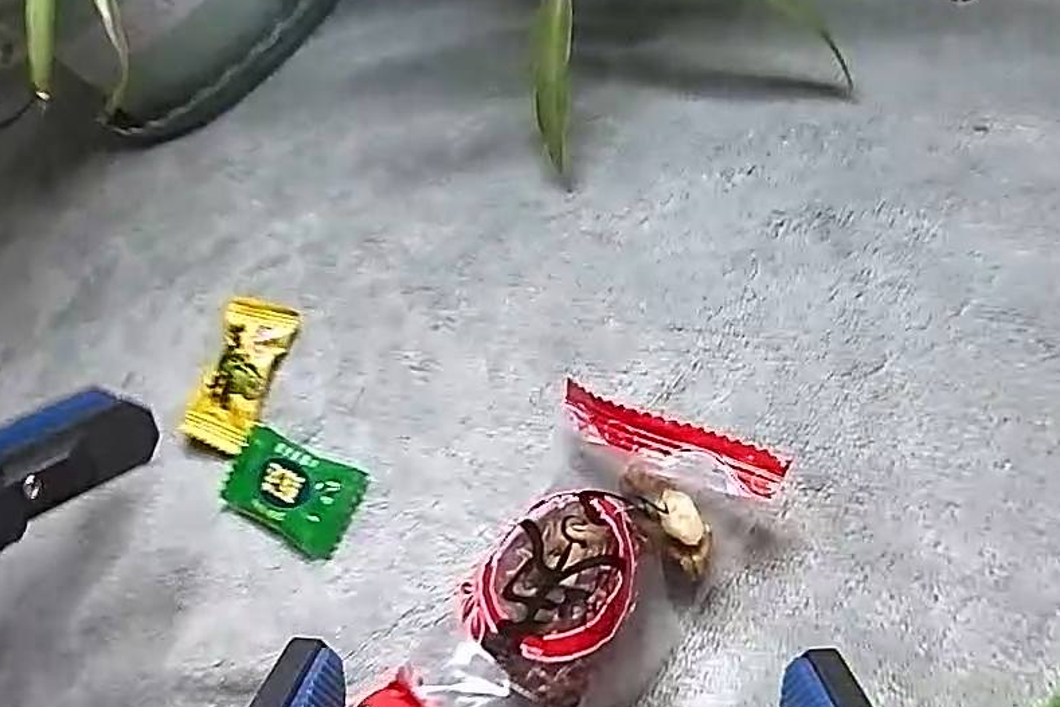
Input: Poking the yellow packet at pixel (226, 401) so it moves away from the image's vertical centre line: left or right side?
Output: Right
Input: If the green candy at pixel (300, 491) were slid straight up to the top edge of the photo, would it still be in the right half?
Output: No
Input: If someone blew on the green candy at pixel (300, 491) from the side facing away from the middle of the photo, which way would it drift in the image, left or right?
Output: Right
